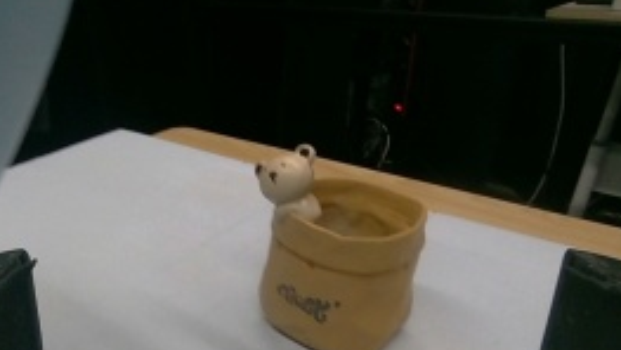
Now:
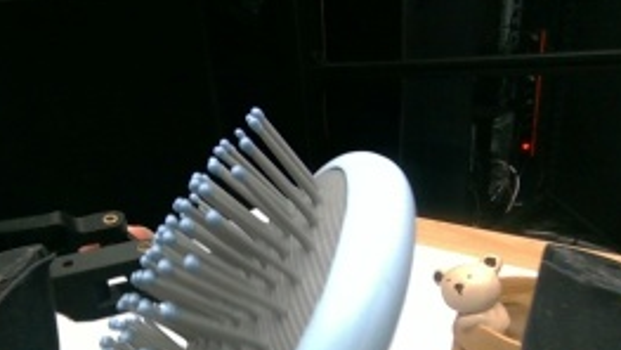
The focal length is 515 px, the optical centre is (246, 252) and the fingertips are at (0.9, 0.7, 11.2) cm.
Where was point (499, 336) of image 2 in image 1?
[309, 225]
